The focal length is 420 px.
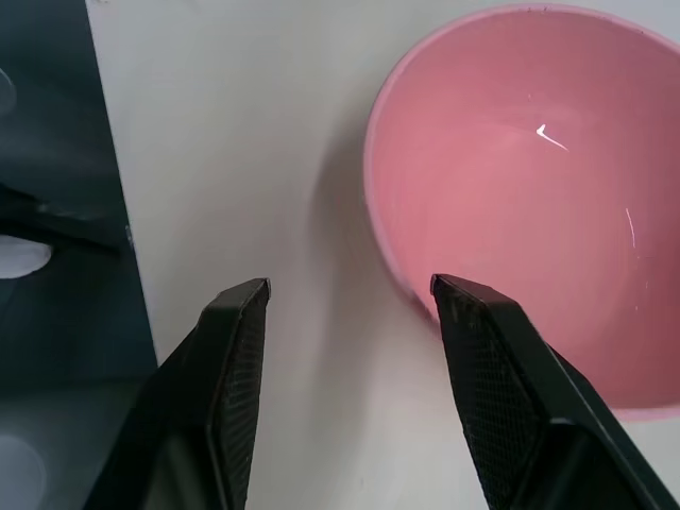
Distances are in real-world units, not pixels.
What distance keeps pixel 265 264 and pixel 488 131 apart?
10.8 centimetres

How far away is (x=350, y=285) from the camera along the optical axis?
0.532 feet

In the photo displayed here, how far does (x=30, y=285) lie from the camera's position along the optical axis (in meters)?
0.784

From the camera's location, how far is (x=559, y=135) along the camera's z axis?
0.179 metres

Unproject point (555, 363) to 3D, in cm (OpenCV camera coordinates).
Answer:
(3.3, 1.7, 6.3)

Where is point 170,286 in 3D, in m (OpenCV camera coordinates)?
(-0.063, 0.012, 0.161)

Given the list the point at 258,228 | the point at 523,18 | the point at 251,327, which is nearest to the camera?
the point at 251,327

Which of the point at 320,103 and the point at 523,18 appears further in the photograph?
the point at 320,103

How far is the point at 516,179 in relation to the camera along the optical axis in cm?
17.4

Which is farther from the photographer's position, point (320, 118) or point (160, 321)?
point (320, 118)

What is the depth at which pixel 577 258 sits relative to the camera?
160 mm

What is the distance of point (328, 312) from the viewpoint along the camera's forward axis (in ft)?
0.521

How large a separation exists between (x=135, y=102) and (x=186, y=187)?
0.168ft

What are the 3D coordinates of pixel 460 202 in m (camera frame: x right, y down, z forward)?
(0.052, -0.022, 0.172)

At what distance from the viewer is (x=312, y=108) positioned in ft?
0.627

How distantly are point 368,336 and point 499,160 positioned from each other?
0.304 ft

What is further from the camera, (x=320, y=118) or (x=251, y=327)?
(x=320, y=118)

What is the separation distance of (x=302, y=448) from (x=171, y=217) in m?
0.103

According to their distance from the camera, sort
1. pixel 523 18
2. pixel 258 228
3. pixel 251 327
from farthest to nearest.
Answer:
pixel 258 228 > pixel 523 18 > pixel 251 327

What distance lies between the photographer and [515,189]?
17.3cm

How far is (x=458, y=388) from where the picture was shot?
0.086 metres

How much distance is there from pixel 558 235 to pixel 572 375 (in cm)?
11.7
